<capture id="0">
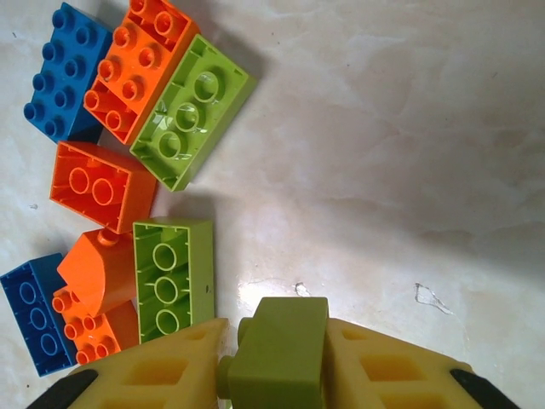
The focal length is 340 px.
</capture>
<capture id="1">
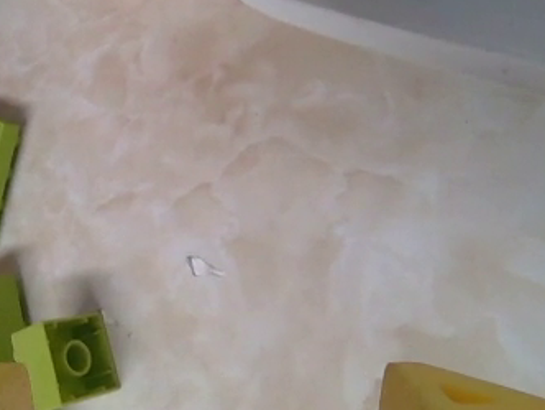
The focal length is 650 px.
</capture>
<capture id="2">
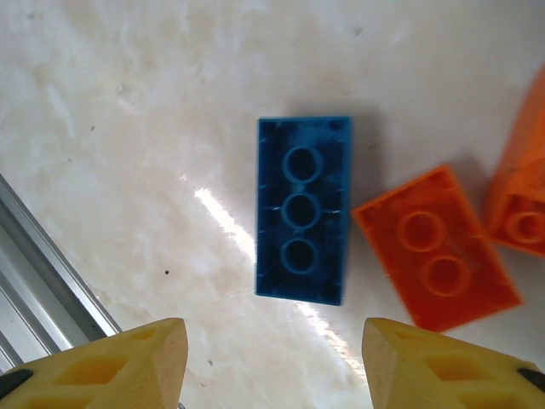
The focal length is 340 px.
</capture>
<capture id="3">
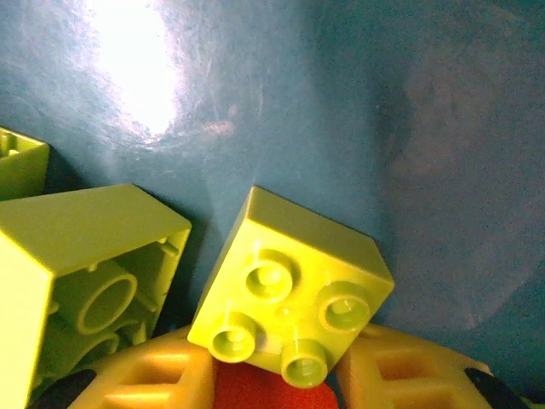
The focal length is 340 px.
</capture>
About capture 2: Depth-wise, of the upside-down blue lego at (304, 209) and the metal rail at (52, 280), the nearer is the upside-down blue lego.
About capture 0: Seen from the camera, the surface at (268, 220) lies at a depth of 15.6 cm.
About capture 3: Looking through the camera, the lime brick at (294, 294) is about 6.7 cm away.
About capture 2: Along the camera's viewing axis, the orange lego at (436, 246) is 10.7 cm out.
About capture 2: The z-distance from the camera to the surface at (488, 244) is 10.1 cm.
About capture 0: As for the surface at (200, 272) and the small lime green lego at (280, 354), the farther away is the surface at (200, 272).
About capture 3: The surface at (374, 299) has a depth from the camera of 6.7 cm.
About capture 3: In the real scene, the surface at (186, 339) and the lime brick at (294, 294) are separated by 2.9 cm, point to point.
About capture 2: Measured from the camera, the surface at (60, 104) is 16.9 cm away.
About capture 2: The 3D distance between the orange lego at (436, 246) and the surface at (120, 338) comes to 9.4 cm.
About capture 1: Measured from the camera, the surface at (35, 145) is 28.4 cm away.
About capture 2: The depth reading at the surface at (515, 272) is 11.8 cm.
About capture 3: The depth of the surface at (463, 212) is 8.2 cm.
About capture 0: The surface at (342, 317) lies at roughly 15.0 cm from the camera.
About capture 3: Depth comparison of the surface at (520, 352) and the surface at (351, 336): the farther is the surface at (520, 352).
